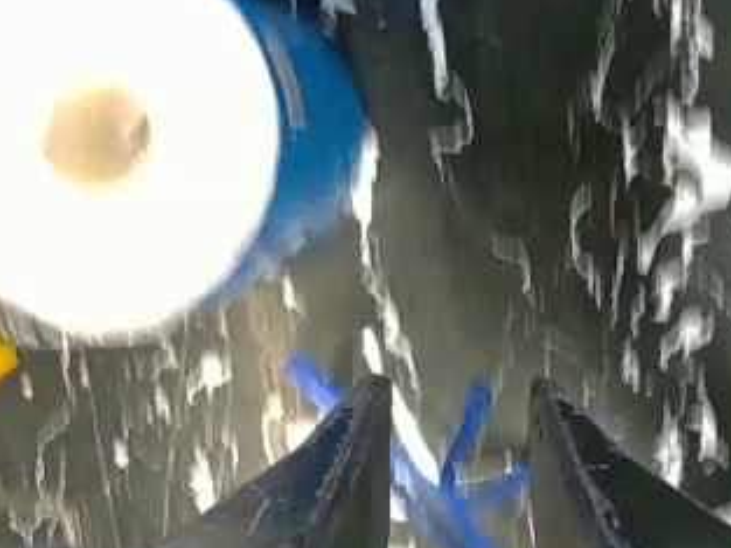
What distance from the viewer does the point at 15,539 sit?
413mm

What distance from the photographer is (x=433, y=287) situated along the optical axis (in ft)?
1.162

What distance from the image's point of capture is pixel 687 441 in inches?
13.32

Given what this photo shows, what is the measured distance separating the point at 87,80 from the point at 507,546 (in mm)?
231

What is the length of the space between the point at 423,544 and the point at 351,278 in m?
0.112

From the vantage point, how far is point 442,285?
35.3cm

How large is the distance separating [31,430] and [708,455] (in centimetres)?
28.0

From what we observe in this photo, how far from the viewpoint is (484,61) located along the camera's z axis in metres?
0.338

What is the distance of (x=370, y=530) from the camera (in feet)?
0.364

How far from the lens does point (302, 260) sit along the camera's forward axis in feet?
1.199

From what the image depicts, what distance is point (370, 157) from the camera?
0.353m

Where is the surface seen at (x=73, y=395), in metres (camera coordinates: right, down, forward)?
(-0.121, 0.051, 0.397)

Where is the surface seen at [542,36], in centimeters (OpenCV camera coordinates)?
(6.5, -8.7, 33.2)

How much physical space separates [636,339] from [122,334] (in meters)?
0.207

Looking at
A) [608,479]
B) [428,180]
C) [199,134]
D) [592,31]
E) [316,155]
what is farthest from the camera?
[428,180]

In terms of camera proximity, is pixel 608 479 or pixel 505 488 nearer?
pixel 608 479

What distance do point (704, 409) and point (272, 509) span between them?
0.922 feet

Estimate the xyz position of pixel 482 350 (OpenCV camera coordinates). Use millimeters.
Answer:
(46, 30, 353)

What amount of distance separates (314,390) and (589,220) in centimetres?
12.8

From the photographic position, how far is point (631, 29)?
324mm

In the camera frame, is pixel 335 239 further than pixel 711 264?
Yes

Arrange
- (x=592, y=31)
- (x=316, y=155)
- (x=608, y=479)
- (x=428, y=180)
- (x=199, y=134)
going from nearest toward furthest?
1. (x=608, y=479)
2. (x=199, y=134)
3. (x=316, y=155)
4. (x=592, y=31)
5. (x=428, y=180)
